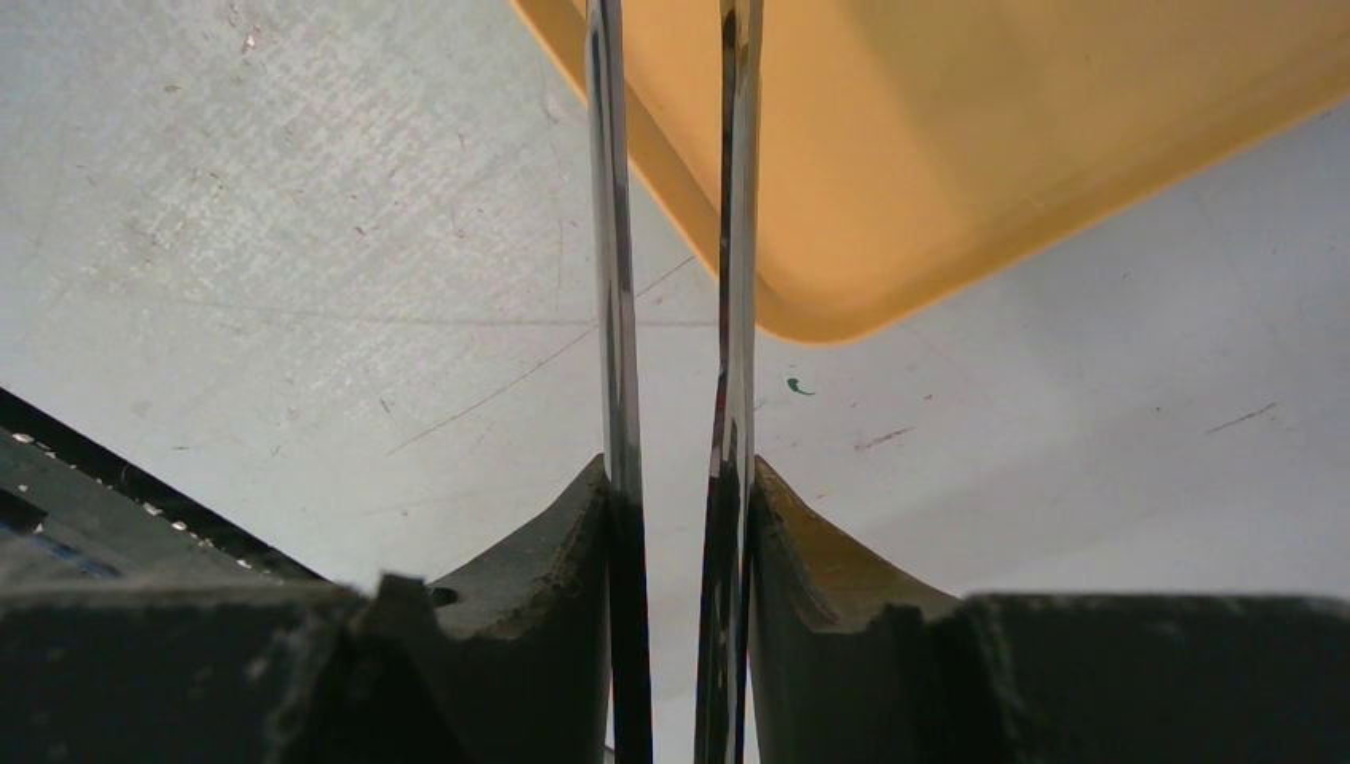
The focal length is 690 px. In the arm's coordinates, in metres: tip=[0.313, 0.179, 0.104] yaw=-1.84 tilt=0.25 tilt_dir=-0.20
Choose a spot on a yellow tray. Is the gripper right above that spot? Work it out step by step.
Yellow tray: at (971, 120)
Where the gripper would land: (684, 259)
Gap right in the image ≈ 0.084 m
Gap up in the image ≈ 0.047 m
Image right, in the arm's axes = (cos(yaw), sin(yaw)) = (cos(-1.84), sin(-1.84)) = (-0.266, -0.964)
Image up, in the arm's axes = (-sin(yaw), cos(yaw)) = (0.964, -0.266)
Move = gap right · image right + gap up · image up = 0.084 · (-0.266, -0.964) + 0.047 · (0.964, -0.266) = (0.023, -0.093) m
Goal = tip + move = (0.313, 0.179) + (0.023, -0.093) = (0.336, 0.086) m
Length of the move = √(0.023² + (-0.093)²) = 0.096 m
Lined up (within 0.02 m)? 0.096 ≥ 0.02, so no
